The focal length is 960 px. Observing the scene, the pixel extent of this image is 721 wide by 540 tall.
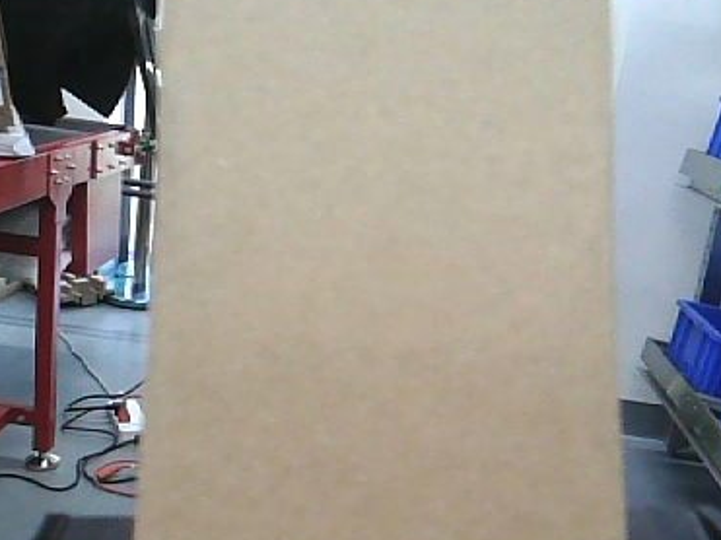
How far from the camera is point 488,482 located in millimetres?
84

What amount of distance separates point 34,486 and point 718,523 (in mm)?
2336

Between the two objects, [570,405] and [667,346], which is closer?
[570,405]

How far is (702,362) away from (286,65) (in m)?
2.400

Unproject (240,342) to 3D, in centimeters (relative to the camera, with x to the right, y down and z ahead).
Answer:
(-1.1, 0.7, 8.6)

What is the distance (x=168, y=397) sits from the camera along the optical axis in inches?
3.34

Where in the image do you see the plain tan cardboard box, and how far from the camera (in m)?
(377, 325), 0.087 m

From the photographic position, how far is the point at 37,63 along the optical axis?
2.479m

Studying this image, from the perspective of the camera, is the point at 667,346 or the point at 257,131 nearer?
the point at 257,131

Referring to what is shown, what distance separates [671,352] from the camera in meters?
2.569

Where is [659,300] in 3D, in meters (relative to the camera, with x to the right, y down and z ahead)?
(0.859, 0.087, 2.751)

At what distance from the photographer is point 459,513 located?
84 millimetres

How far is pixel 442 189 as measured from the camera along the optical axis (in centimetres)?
8.9

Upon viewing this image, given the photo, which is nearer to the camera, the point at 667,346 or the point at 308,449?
the point at 308,449

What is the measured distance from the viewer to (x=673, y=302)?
8.994ft

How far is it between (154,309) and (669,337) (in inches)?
111.36

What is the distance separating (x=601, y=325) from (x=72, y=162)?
227.9cm

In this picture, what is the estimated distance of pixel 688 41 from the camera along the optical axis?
2602 millimetres
